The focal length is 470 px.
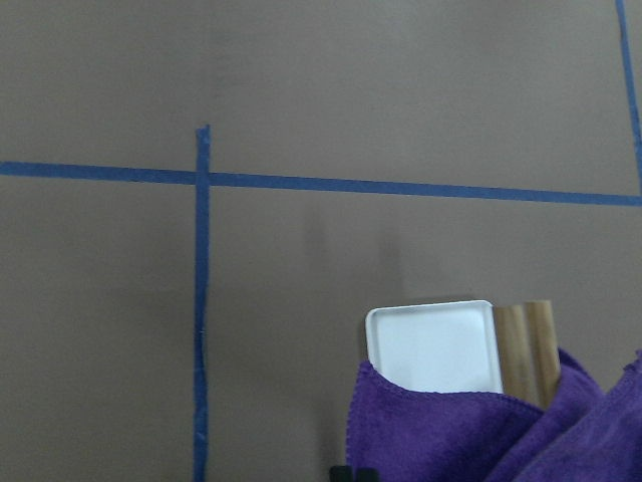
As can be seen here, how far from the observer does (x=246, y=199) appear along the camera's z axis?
35.2 centimetres

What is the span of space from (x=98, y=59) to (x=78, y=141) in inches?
2.50

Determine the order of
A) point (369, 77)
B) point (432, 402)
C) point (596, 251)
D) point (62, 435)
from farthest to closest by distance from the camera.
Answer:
point (596, 251) → point (369, 77) → point (62, 435) → point (432, 402)

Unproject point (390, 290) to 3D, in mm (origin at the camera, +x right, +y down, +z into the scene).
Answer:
(54, 37, 367)

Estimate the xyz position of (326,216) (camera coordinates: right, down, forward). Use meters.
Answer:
(0.004, -0.021, 0.364)

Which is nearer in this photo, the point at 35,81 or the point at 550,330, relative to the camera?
the point at 550,330

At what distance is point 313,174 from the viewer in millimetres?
366

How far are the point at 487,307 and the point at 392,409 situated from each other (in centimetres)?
17.0

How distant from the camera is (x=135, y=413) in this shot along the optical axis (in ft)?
1.037

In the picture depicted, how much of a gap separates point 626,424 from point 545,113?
0.943 feet

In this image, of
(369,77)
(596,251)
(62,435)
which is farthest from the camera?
(596,251)

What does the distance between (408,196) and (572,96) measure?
0.195 metres

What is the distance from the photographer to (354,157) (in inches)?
14.80

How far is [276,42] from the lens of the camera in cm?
37.4

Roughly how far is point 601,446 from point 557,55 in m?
0.354

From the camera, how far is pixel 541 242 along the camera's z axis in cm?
40.3

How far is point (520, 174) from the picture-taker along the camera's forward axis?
408mm

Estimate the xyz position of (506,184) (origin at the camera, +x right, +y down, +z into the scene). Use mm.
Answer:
(160, -51, 404)

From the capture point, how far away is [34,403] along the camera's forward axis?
0.996 feet

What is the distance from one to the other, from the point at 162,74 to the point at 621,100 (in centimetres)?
41.7

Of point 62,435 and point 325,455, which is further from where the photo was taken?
point 325,455

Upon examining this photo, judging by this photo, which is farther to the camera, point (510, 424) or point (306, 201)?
point (306, 201)

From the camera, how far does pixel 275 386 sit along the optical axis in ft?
1.110
